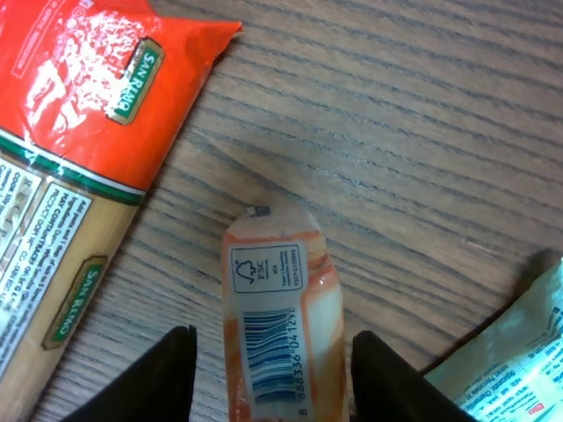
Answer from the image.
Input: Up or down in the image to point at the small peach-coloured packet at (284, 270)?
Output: up
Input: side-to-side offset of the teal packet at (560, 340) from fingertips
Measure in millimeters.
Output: 87 mm right
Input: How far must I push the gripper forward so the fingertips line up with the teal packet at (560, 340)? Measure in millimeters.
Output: 17 mm
